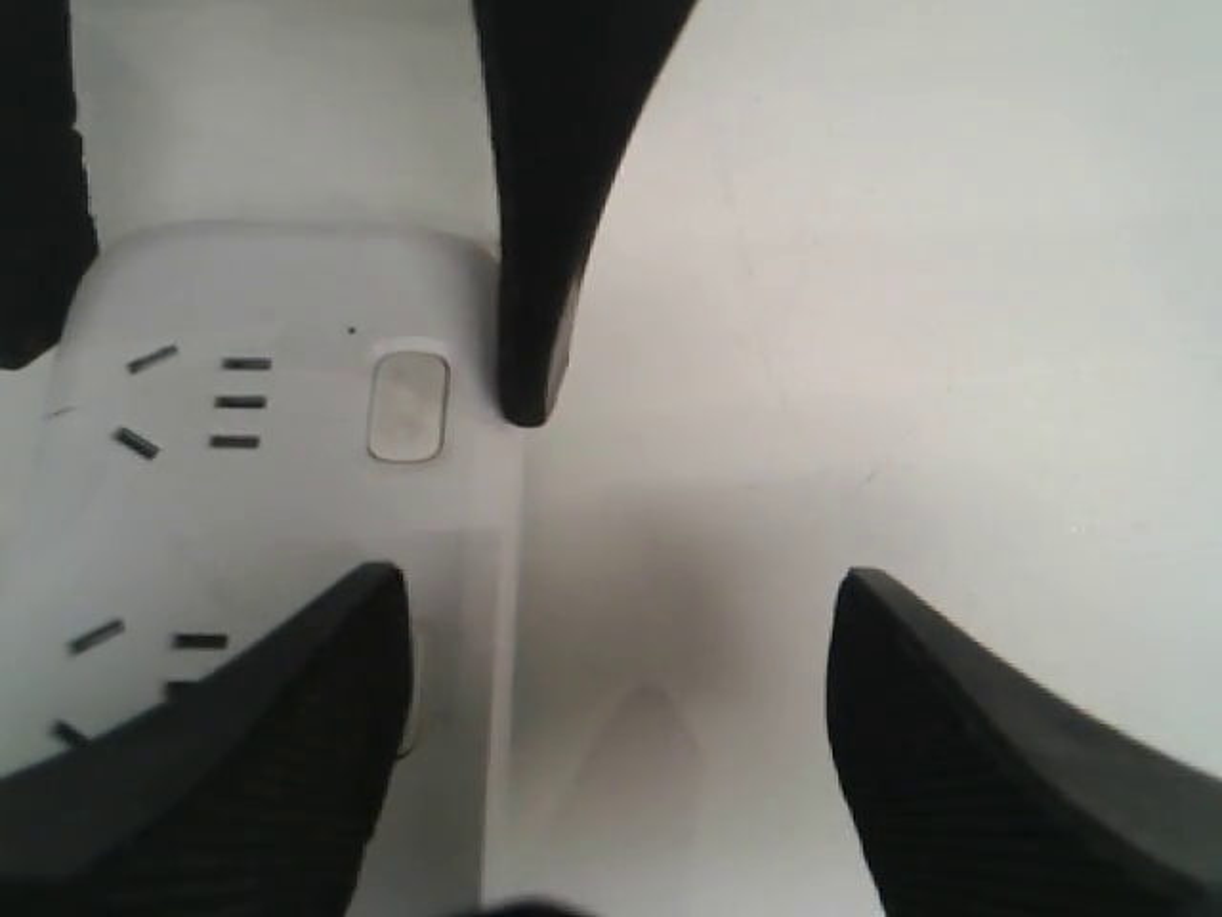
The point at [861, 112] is 0 mm above the work surface.
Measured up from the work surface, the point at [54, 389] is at 24 mm.
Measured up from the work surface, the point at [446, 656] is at 25 mm.
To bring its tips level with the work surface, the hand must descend 40 mm.
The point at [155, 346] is 25 mm above the work surface.
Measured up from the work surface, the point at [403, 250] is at 25 mm.
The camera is 164 mm above the work surface.
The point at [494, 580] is 23 mm above the work surface.
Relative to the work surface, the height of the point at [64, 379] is 24 mm.
